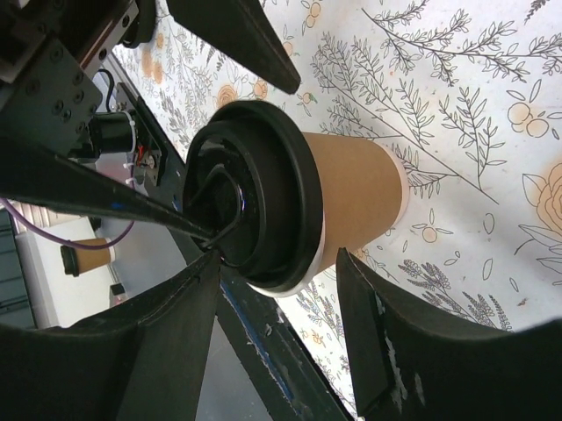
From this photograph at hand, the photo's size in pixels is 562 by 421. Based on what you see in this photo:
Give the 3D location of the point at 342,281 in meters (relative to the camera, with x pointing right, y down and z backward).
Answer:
(0.024, 0.026, -0.134)

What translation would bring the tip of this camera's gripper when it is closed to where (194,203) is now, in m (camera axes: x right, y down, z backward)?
(-0.040, -0.025, -0.016)

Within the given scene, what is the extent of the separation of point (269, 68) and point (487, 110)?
0.359 ft

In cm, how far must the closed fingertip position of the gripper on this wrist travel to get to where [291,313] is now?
18.7

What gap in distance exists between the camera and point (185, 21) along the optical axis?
0.171 m

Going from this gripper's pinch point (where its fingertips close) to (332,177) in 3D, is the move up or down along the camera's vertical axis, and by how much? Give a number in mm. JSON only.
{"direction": "up", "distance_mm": 35}

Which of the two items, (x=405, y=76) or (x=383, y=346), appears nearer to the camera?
(x=383, y=346)

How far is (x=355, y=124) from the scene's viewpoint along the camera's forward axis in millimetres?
229

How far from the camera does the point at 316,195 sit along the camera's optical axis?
5.22 inches

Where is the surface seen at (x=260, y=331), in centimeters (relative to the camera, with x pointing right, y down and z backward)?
(-2.3, 12.7, -37.3)

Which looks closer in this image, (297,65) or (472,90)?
(472,90)

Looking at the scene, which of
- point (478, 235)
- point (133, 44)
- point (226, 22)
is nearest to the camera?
point (226, 22)

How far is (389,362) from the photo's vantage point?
0.251 ft

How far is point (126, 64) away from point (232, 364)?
0.473m

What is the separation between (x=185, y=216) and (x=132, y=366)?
0.093m

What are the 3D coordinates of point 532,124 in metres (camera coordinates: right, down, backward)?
(0.114, -0.041, -0.154)

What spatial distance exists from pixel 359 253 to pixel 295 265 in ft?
0.386

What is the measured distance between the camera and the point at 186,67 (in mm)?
390

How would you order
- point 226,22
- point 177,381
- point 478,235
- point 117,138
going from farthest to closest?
point 117,138
point 478,235
point 226,22
point 177,381

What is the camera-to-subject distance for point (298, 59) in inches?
10.12

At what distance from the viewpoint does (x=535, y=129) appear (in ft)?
0.505

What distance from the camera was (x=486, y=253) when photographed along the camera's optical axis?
0.589 feet

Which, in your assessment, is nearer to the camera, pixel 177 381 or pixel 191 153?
pixel 177 381

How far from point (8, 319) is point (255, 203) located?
2.554m

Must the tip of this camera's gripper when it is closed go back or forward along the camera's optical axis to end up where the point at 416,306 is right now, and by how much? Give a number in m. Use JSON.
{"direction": "back", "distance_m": 0.063}

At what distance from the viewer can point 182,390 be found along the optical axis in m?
0.092
